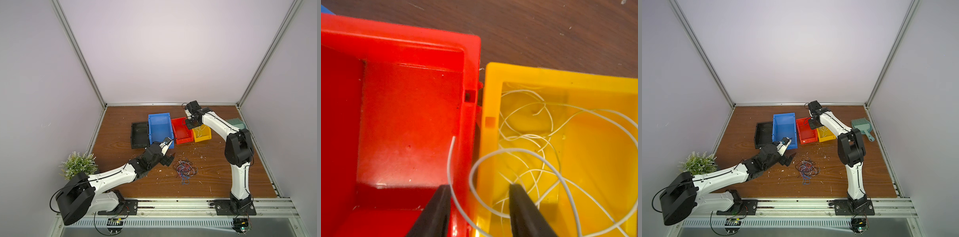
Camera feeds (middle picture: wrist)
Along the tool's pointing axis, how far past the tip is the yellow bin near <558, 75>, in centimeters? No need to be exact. That'd be 5 centimeters.
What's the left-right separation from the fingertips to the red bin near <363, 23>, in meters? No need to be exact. Looks like 0.07 meters to the left.
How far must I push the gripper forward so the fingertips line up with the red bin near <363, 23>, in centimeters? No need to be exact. Approx. 4 centimeters.
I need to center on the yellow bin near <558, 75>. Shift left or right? For the yellow bin near <558, 75>, it's right.
